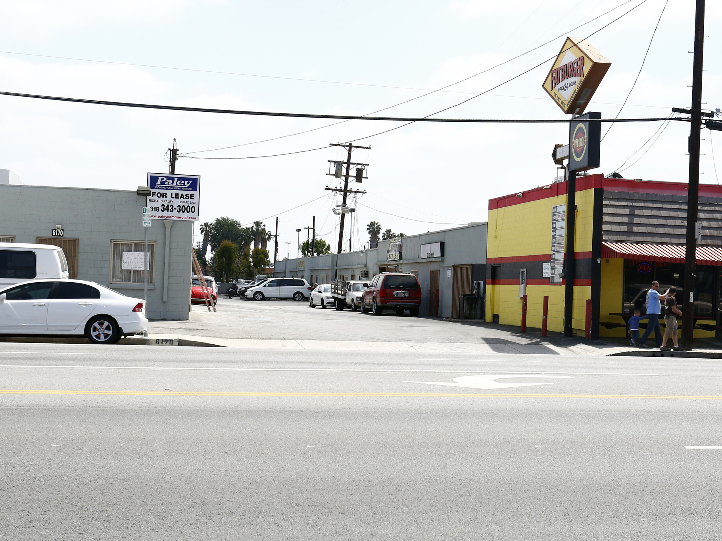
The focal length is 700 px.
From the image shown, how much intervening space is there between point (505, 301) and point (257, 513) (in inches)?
890

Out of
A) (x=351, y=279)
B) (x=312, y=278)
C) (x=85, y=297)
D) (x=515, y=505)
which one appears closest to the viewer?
(x=515, y=505)

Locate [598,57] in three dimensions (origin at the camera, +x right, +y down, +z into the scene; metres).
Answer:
(7.06, -6.34, 20.68)

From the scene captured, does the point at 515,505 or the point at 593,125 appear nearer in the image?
the point at 515,505

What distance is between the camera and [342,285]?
39.7 meters

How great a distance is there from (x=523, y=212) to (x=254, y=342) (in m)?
12.3

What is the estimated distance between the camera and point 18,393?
321 inches

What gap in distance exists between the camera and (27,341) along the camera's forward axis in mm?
16094

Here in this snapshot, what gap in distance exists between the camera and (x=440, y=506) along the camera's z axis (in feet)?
15.3

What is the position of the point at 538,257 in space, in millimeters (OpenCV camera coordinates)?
(6070, -447, 23783)

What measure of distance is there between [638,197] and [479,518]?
18.7 metres

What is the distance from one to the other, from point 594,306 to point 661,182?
15.1 ft

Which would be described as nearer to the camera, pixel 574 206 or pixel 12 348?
pixel 12 348

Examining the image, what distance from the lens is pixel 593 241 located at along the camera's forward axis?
67.3 feet

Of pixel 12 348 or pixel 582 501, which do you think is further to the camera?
pixel 12 348

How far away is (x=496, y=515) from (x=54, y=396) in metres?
5.62

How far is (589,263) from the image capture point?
2058 centimetres

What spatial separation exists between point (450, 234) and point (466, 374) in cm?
2108

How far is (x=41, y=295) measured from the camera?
14919mm

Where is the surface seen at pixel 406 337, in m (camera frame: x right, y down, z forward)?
(1.29, 1.88, 19.66)

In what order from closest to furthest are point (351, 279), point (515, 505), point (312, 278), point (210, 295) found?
1. point (515, 505)
2. point (210, 295)
3. point (351, 279)
4. point (312, 278)

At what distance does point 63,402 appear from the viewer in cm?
772

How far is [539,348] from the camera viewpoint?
18.1m
